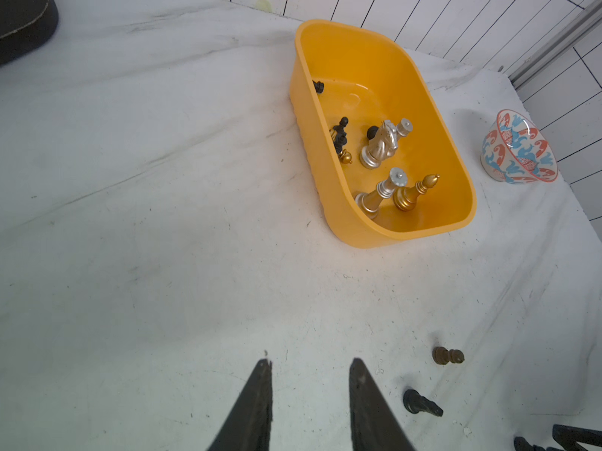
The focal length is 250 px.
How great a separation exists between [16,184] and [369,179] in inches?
12.20

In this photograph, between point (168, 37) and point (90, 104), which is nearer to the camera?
point (90, 104)

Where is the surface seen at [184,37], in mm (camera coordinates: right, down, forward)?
(-129, -196, 285)

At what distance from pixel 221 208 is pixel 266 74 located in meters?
0.178

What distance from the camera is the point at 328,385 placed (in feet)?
0.688

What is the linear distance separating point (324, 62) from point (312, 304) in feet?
0.892

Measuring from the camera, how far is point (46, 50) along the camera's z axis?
22.6cm

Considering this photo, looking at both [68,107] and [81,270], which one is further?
[68,107]

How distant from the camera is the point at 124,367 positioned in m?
0.170

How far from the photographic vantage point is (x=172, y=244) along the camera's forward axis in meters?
0.207

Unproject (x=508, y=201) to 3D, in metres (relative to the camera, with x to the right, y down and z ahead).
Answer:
(0.327, -0.036, 0.394)

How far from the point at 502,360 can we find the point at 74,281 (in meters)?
0.409

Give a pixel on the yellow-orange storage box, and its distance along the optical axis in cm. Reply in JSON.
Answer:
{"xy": [381, 66], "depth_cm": 33.5}

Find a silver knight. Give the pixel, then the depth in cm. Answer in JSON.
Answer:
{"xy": [381, 146], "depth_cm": 28.4}

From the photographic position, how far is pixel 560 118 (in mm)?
542

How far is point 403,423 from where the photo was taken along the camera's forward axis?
22.0cm

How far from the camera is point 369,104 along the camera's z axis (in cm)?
35.3

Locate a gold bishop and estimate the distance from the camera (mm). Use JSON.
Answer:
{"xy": [415, 191], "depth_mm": 283}

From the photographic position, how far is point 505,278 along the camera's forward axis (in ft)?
1.081

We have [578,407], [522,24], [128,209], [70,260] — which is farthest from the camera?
[522,24]
